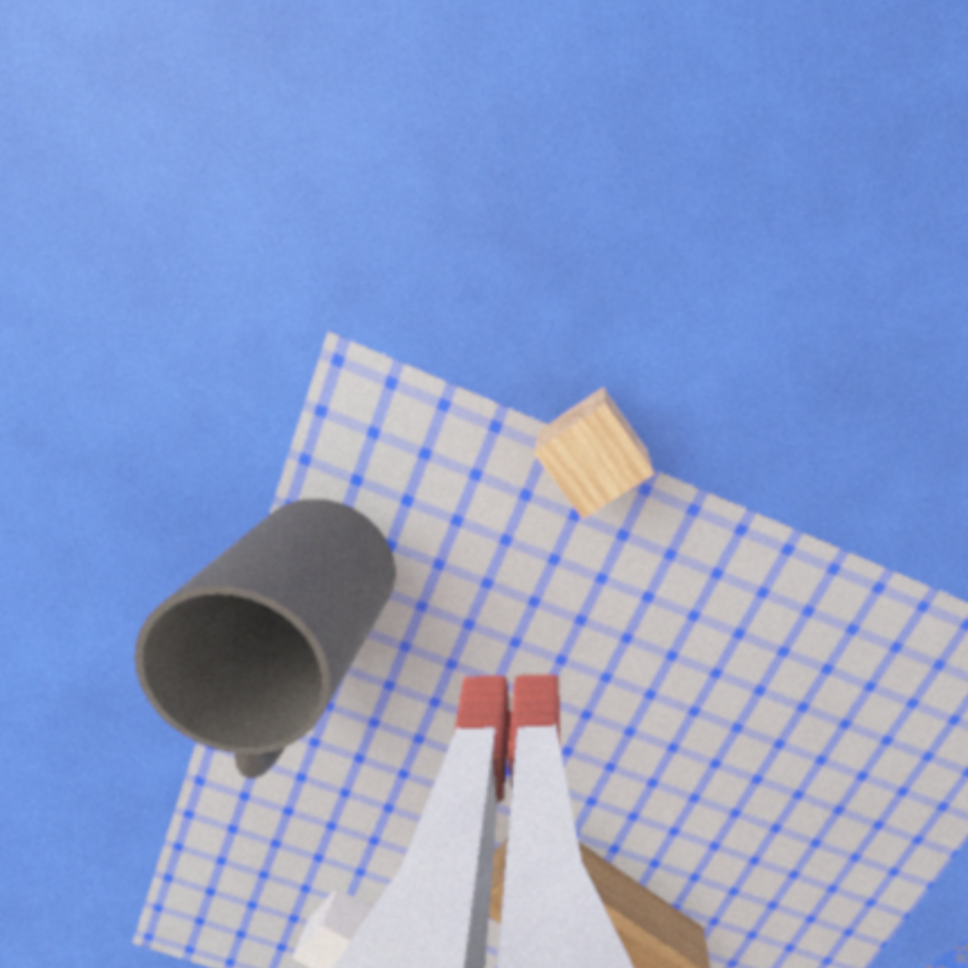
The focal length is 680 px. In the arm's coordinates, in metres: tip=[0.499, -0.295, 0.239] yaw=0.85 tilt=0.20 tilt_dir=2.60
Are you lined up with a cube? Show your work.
Cube: at (593, 453)
Spot straight below the gripper: (556, 439)
Gap right in the image: about 0.015 m
Gap up in the image: about -0.007 m
Image right, in the arm's axes = (cos(yaw), sin(yaw)) = (cos(0.85), sin(0.85)) = (0.660, 0.751)
Image up, in the arm's axes = (-sin(yaw), cos(yaw)) = (-0.751, 0.660)
Move = gap right * image right + gap up * image up = 0.015 * (0.660, 0.751) + (-0.007) * (-0.751, 0.660) = (0.015, 0.007) m
Goal = tip + move = (0.499, -0.295) + (0.015, 0.007) = (0.514, -0.288) m
Distance to move = sqrt(0.015^2 + 0.007^2) = 0.017 m
Lined up (within 0.02 m)? 0.017 < 0.02, so yes
